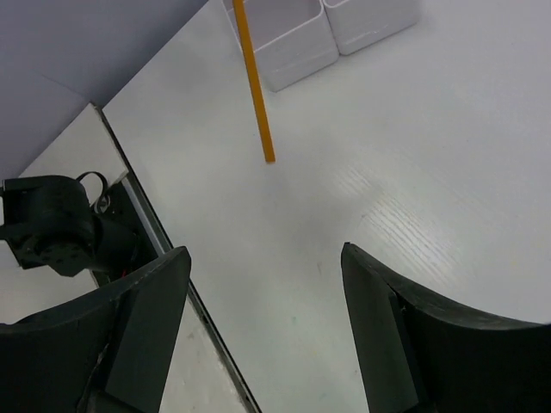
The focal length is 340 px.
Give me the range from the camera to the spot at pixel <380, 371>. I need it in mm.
97 mm, roughly.
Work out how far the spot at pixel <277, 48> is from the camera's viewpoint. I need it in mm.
It's about 351 mm away.
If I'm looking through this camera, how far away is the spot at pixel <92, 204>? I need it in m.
Roughly 0.477 m.
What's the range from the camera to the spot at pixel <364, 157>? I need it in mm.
The spot at pixel <364, 157> sits about 345 mm away.
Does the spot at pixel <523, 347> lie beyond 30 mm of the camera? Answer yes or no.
Yes
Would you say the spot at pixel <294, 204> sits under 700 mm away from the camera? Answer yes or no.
Yes
